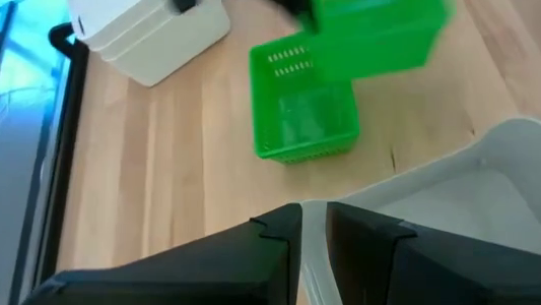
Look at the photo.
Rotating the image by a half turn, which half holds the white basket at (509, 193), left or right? left
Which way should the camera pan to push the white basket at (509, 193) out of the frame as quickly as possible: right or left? left
